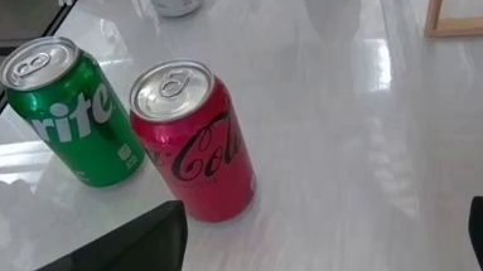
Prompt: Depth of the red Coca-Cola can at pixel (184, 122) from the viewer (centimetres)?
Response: 24.2 cm.

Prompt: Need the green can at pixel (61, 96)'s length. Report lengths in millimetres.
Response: 129 mm.

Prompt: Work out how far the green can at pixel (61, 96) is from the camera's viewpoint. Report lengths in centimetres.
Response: 28.0 cm.

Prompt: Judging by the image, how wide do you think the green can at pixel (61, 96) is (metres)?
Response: 0.065 m.

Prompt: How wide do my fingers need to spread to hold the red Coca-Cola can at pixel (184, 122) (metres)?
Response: 0.060 m.

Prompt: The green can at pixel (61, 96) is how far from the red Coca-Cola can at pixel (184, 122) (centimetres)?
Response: 10.5 cm.

